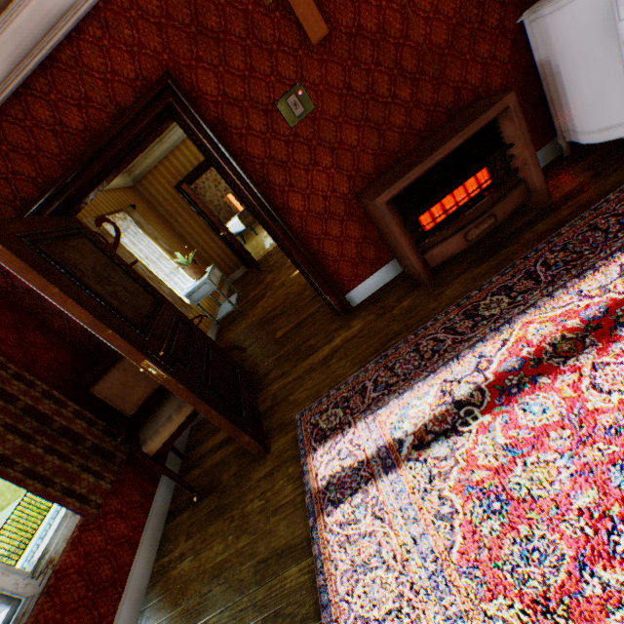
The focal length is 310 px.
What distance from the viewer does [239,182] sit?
2.59 metres

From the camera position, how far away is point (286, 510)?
1.96m

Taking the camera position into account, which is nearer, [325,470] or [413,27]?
[325,470]

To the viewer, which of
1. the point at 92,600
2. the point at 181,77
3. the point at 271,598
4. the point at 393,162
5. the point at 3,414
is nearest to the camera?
the point at 271,598

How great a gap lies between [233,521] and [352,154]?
2977mm

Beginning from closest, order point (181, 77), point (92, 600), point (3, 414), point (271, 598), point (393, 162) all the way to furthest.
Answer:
point (271, 598) < point (92, 600) < point (3, 414) < point (181, 77) < point (393, 162)

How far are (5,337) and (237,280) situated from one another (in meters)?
5.47

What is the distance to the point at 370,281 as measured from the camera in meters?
3.17

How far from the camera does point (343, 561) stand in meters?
1.53

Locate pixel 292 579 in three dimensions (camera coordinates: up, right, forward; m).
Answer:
(-1.39, -0.10, 1.63)

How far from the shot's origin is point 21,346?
8.41ft

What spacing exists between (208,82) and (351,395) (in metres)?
2.55

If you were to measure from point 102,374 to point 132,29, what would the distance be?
2657mm

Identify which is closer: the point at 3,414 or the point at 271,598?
the point at 271,598

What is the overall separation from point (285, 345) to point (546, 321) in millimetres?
2487

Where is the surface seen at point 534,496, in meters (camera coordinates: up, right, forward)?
(-0.73, 0.88, 1.23)

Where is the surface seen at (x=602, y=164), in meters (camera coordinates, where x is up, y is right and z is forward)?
(1.16, 2.28, 2.45)

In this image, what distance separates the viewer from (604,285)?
1681 mm

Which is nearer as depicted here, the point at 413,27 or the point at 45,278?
the point at 45,278

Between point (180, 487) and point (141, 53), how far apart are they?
3492 millimetres

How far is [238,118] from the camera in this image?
244 cm

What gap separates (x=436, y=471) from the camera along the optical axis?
1537 mm

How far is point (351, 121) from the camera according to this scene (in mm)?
2561
